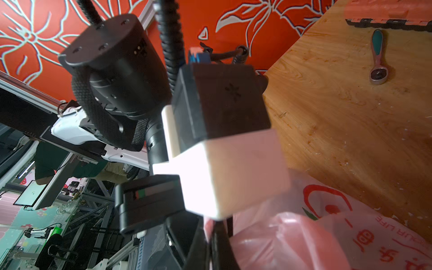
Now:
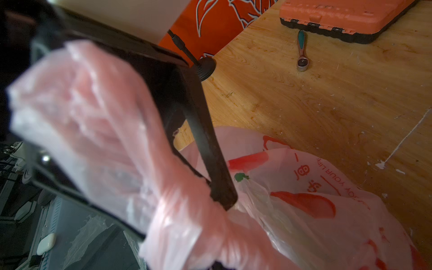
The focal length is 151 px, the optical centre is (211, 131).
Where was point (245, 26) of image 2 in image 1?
[301, 33]
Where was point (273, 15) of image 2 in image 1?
[337, 14]
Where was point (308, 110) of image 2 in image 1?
[387, 136]
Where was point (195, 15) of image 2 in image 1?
[245, 38]
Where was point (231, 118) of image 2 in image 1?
[285, 141]
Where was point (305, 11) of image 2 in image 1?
[381, 8]
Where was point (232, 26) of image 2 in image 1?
[286, 38]
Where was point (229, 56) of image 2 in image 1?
[282, 71]
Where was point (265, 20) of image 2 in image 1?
[326, 23]
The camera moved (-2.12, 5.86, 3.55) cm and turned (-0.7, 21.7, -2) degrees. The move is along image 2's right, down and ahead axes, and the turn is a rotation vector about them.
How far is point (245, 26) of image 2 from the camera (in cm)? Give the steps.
Match in image 1: (301, 33)
Lens distortion: small, but non-square pixels can throw off triangulation
Depth by eye ≈ 66.5 cm
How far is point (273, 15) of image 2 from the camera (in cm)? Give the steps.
Match in image 1: (337, 14)
Lens distortion: small, but non-square pixels can throw off triangulation
Depth by eye ≈ 56.7 cm
